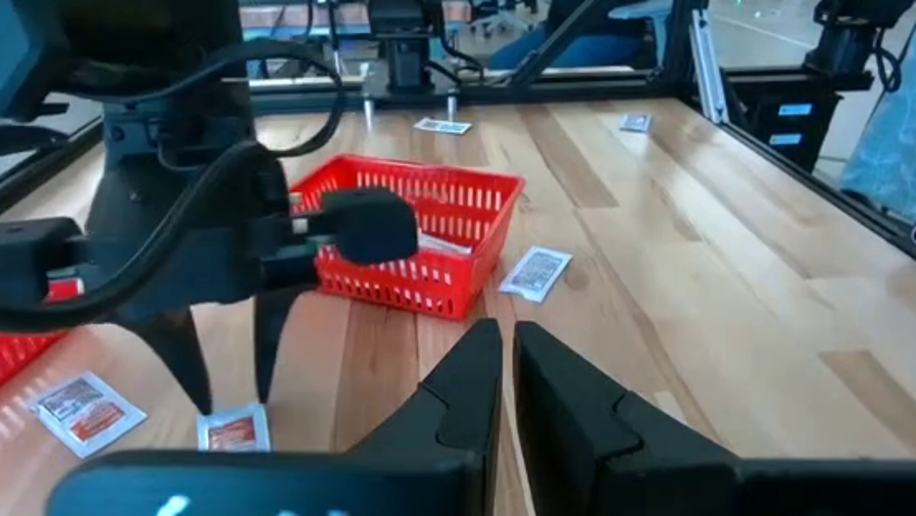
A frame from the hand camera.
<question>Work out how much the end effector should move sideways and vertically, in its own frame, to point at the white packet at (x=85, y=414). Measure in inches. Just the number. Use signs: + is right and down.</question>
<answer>(-8.2, 4.6)</answer>
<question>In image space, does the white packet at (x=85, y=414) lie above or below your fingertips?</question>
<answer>below</answer>
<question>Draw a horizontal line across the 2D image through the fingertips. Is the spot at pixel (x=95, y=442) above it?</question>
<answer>no</answer>
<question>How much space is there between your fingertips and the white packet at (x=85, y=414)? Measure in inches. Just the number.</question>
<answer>10.8</answer>
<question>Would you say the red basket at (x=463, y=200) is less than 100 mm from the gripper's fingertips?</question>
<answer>no</answer>
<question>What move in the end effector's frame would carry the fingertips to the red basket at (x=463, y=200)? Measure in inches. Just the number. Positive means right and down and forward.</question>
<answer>(-0.5, 1.7, 11.5)</answer>
